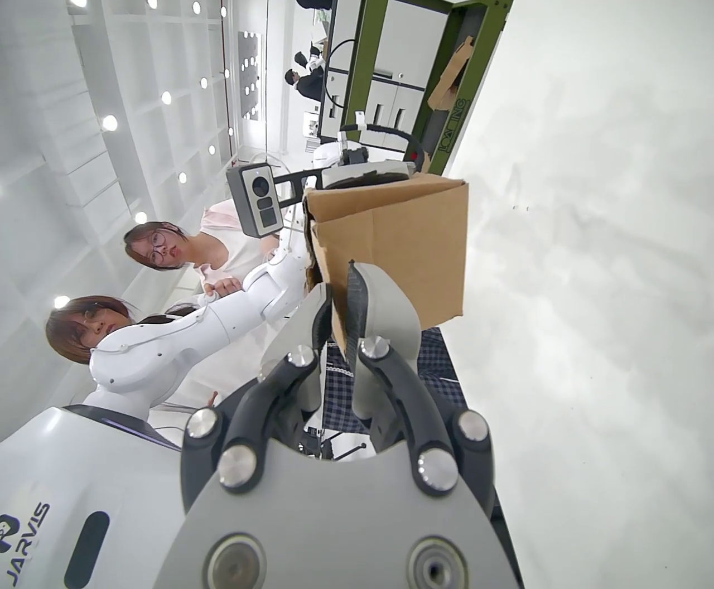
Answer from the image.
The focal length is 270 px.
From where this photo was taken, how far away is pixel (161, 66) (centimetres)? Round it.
405
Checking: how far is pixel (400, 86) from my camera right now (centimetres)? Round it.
133
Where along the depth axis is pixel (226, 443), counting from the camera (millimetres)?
62
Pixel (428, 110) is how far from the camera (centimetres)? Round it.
103
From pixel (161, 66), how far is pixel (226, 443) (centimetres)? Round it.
612
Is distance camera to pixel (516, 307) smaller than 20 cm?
No
